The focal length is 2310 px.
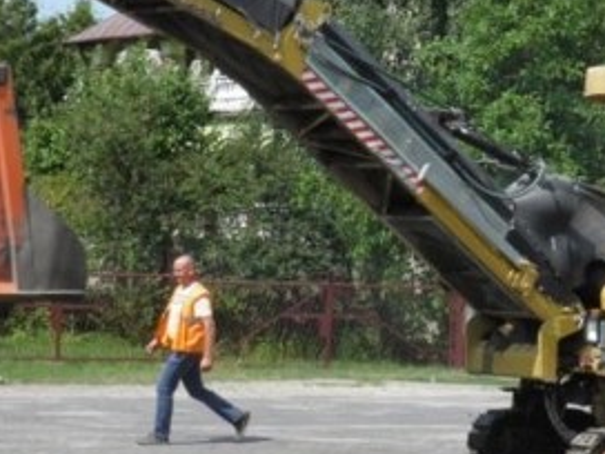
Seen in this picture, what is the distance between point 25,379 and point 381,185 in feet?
51.1

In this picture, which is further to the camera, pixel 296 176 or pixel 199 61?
pixel 296 176

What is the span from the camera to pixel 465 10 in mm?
38520

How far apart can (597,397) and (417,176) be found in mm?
2160

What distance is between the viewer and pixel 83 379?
30.8 metres

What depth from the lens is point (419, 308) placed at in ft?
122

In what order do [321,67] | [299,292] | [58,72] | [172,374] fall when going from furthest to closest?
1. [58,72]
2. [299,292]
3. [172,374]
4. [321,67]

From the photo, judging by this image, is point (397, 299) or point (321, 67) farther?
point (397, 299)

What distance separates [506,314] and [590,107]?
22166mm

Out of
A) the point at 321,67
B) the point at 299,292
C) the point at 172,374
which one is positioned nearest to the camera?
the point at 321,67

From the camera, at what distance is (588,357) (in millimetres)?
15601

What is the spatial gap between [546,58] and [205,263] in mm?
6450

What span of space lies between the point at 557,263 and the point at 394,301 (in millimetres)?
21170

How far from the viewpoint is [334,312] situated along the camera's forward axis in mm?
36058

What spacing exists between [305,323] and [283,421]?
11725mm

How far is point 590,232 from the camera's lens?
1607 centimetres

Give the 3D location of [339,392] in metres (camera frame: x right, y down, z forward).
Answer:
(0.48, 2.17, 30.35)

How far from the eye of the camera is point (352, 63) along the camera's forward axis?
15.1m

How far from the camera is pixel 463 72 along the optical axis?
124ft

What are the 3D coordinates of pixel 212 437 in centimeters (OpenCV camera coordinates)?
(-84, 196, 2162)

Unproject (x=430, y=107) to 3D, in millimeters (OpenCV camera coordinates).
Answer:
(876, -815, 15811)

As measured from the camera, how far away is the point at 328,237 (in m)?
38.3
